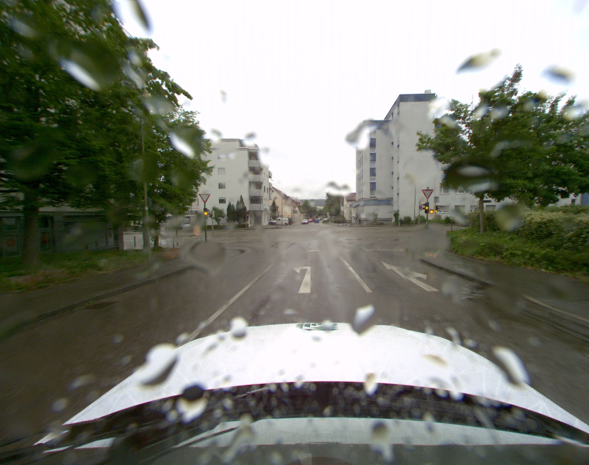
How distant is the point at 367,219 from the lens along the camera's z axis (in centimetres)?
4890

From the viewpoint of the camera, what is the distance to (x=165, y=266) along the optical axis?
33.6 ft

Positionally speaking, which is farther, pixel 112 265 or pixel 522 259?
pixel 112 265

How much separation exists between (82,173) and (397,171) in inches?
1746

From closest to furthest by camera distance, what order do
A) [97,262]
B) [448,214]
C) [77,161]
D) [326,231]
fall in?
[77,161] < [97,262] < [326,231] < [448,214]

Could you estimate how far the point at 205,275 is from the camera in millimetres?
8638

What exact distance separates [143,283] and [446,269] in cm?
915

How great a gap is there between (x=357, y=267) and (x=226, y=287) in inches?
182

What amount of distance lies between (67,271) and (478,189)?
17.3 metres

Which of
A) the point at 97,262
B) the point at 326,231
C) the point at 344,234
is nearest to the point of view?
the point at 97,262

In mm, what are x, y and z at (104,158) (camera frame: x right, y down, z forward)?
(-5842, -2268, 8367)

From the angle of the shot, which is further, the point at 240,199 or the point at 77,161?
the point at 240,199

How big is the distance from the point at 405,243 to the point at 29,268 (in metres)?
19.4

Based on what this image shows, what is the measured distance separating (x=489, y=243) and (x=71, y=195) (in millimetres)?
14290

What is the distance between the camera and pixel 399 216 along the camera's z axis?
141 ft

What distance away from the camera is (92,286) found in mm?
6882

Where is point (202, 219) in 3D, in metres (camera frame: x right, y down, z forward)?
(-16.49, -2.34, 47.67)

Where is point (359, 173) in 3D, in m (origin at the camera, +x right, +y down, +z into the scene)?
(14.70, -13.00, 56.14)

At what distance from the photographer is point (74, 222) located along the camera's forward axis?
583 inches

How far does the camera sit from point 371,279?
6873 mm

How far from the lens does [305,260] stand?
1099 cm

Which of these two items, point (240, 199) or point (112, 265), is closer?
point (112, 265)

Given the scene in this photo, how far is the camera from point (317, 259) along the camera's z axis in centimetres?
1121
